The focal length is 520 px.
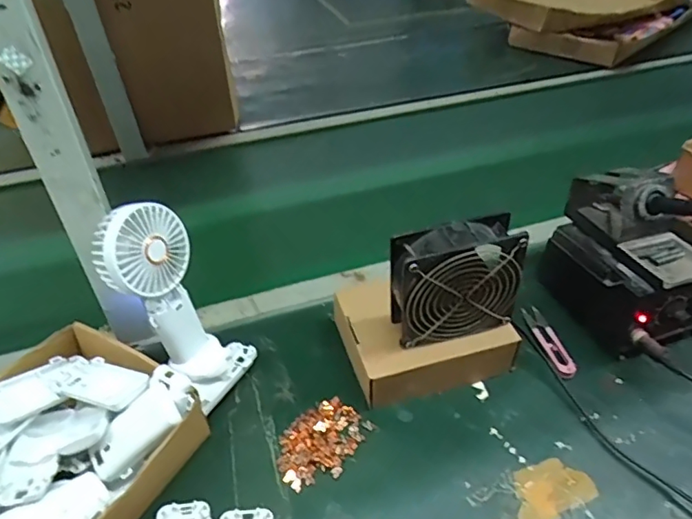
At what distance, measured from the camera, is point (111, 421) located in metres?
0.47

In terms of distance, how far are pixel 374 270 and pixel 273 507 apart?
1.024 feet

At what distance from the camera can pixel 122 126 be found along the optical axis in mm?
892

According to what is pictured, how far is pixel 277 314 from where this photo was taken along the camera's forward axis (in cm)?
63.1

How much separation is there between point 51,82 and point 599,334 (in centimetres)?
58.1

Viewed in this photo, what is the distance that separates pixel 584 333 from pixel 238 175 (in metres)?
0.68

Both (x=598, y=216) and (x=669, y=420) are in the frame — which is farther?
(x=598, y=216)

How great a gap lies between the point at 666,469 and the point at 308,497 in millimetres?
321

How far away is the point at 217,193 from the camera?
986 millimetres

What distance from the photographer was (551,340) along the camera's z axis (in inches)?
22.98

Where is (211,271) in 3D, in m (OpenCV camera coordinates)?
(-0.247, 0.022, 0.963)

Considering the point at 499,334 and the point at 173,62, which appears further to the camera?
the point at 173,62

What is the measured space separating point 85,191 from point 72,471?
0.816ft

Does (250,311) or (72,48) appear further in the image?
(72,48)

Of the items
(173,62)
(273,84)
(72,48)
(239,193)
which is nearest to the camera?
(72,48)

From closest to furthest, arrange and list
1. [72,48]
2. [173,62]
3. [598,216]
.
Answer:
[598,216], [72,48], [173,62]

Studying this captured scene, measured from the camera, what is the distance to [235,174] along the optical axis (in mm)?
1000

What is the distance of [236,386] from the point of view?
1.821 feet

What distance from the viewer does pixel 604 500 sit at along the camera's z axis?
459 millimetres

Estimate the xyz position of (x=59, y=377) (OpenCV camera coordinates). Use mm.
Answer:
(-280, 116, 513)

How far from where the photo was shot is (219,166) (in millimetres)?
980

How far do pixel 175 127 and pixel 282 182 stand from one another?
227 mm

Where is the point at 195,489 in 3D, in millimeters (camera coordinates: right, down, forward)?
(-133, 204, 466)
